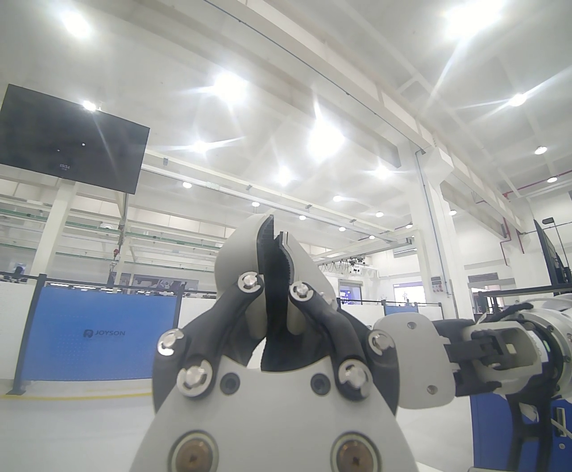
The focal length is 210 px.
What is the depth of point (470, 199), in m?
7.512
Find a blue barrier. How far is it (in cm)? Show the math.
Pixel: (82, 335)
Opposite edges: (95, 380), (102, 292)
Size in pixels = √((102 − 95)² + (380 − 292)²) = 88 px
Physical size ≈ 94.9 cm
Depth = focal length × physical size ÷ size in pixels = 210 × 94.9 ÷ 88 = 226.5 cm
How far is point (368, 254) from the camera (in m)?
8.073
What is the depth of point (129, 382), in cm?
231.3
